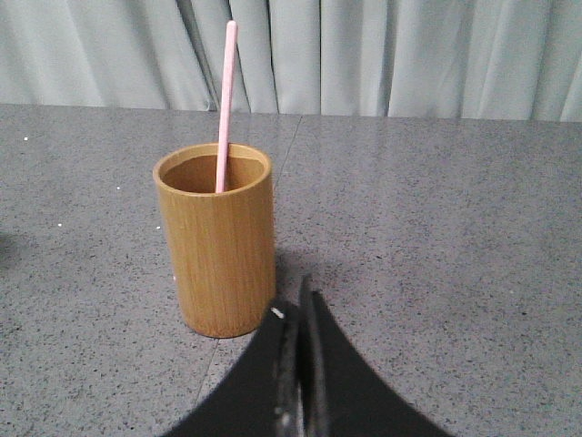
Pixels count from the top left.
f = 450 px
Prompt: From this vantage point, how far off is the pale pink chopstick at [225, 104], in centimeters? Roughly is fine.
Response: 32 centimeters, roughly.

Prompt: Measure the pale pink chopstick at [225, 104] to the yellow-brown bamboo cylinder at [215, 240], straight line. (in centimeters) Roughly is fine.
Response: Estimated: 10 centimeters.

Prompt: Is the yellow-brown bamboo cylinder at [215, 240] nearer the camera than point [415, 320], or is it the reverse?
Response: The yellow-brown bamboo cylinder at [215, 240], it seems.

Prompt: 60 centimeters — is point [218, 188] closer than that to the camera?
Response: yes

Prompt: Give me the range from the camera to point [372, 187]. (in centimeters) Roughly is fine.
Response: 54 centimeters from the camera.

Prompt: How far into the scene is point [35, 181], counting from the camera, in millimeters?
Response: Point [35, 181] sits about 574 millimeters away.

